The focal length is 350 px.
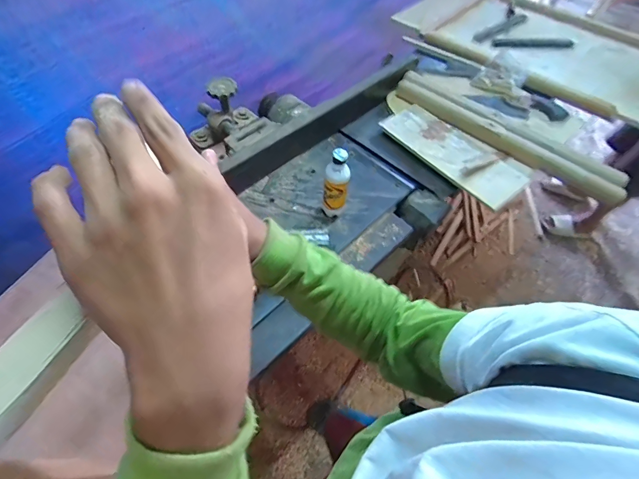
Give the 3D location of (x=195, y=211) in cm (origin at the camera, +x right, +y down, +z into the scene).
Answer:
(-5.8, -1.3, 15.8)

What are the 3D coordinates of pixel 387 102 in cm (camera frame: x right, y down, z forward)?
(21.2, -43.7, 112.0)

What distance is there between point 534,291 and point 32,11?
197.4 centimetres

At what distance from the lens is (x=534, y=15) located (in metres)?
1.423

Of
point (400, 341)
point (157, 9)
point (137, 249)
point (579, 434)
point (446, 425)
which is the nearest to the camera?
point (137, 249)

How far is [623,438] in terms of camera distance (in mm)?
177

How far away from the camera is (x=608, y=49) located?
1.272 meters

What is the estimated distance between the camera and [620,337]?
0.216 m

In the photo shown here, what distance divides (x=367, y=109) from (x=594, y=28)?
1060mm

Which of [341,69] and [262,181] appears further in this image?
[341,69]

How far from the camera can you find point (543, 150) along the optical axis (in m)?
0.958

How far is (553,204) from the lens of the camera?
1.947 m

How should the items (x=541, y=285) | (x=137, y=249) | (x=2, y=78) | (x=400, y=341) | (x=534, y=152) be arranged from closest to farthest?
1. (x=137, y=249)
2. (x=400, y=341)
3. (x=2, y=78)
4. (x=534, y=152)
5. (x=541, y=285)

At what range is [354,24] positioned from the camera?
1.441 meters

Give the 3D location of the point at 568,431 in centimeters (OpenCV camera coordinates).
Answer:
(13.1, 10.2, 19.3)

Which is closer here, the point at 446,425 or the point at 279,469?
the point at 446,425

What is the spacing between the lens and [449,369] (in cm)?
32.8

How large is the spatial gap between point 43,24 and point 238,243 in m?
0.818

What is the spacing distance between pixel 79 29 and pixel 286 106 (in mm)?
549

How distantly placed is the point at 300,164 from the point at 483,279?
126.7 centimetres

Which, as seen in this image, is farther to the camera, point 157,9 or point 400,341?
point 157,9

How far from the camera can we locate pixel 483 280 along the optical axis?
1.785 meters

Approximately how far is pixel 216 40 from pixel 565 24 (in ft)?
4.229
